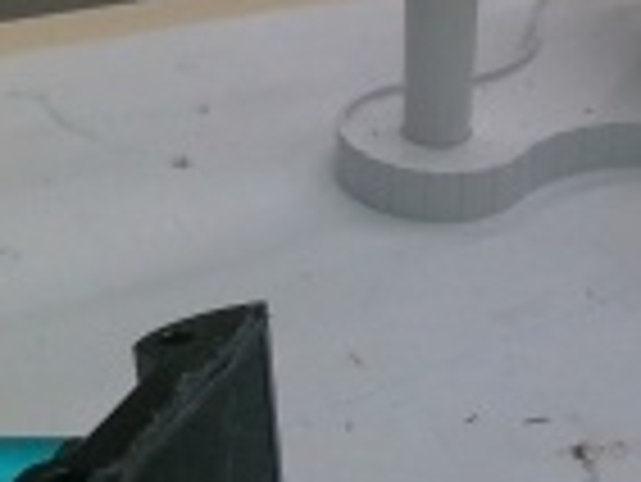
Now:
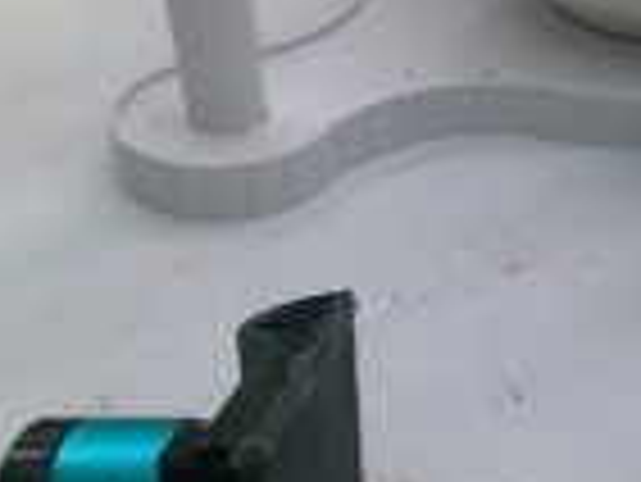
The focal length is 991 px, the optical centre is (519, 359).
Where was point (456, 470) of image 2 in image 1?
out of view
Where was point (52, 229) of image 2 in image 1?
[288, 217]
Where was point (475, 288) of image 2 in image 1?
out of view
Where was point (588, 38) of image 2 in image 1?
out of view
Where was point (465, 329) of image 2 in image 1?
out of view
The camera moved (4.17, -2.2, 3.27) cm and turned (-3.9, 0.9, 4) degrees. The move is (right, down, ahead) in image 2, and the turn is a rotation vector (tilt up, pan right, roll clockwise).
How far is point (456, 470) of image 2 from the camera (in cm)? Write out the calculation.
Same point in image 1: out of view, so can't triangulate
Estimated depth ≈ 19.3 cm
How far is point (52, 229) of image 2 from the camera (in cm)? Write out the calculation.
Same point in image 1: (288, 217)
Lens distortion: small
Corrected for the turn = (288, 217) rotated by (3.9, -0.9, -4) degrees = (257, 164)
Shift in x = 257 - 52 = 205 px
Pixels from centre = 257 - 519 = -262 px
Depth = (focal length × move right - pixels from centre × move ahead) / shift = (991 × 4.17 - (-262) × 3.27) / 205 = (4132.47 - (-856.74)) / 205 = 4989.21 / 205 = 24.3 cm
